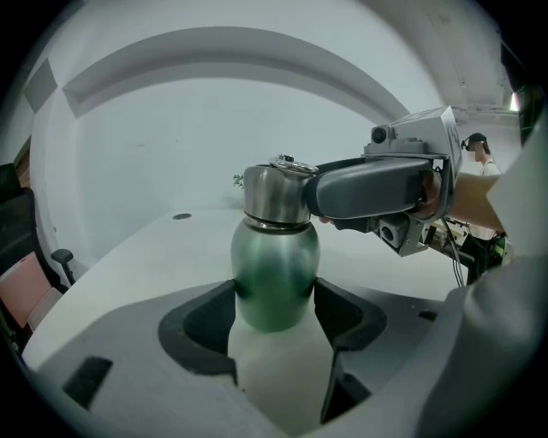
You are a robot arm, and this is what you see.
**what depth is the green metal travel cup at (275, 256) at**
~7.1 cm.

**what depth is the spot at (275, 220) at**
~7.1 cm.

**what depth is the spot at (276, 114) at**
~46.2 cm.

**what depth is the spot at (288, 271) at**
~7.2 cm.

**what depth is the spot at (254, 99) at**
~42.1 cm.

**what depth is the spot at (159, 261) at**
~18.7 cm.

